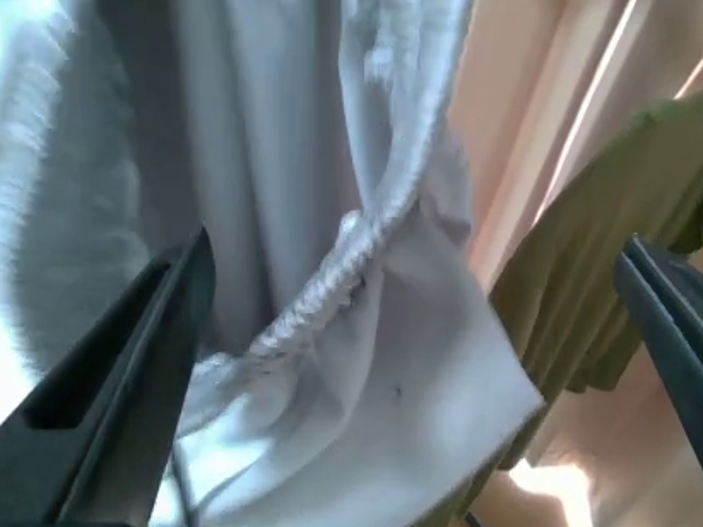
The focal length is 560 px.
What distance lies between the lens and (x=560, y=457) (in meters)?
1.091

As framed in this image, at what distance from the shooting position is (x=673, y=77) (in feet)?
2.091

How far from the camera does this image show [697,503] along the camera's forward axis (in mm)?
857

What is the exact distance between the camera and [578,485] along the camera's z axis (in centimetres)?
107.4
